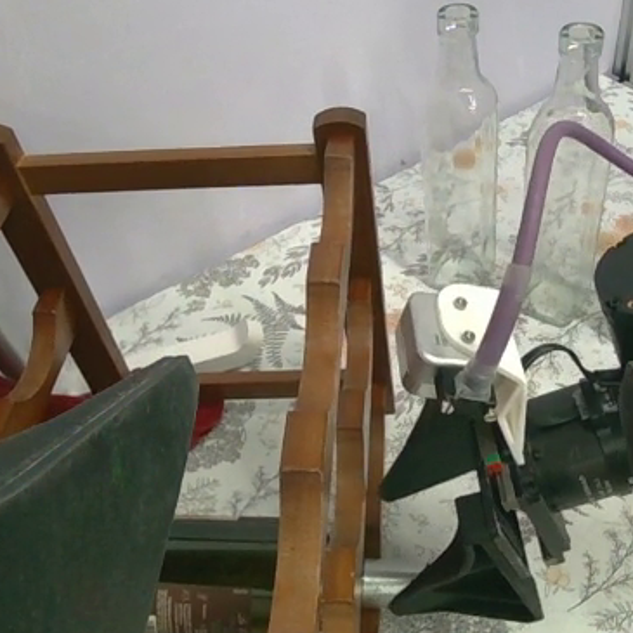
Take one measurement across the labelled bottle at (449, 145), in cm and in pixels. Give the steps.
Physical size: about 5.8 cm
Edges: (424, 145), (496, 145)
Size in pixels = 496 - 424 = 72 px
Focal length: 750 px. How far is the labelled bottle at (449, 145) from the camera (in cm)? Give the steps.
Depth = focal length * physical size / size in pixels = 750 * 5.8 / 72 = 60.4 cm
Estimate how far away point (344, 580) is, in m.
0.344
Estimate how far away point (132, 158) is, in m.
0.433
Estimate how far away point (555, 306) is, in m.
0.652
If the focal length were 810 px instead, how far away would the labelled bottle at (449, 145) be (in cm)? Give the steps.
Depth = focal length * physical size / size in pixels = 810 * 5.8 / 72 = 65.2 cm
